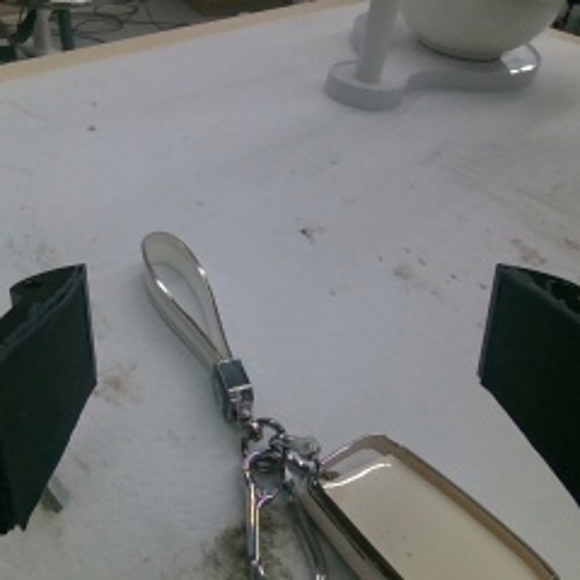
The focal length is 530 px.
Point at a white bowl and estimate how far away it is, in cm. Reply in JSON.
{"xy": [470, 30], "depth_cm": 40.8}
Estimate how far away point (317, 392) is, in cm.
19.6
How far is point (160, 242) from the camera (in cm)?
22.9
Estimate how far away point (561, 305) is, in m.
0.084
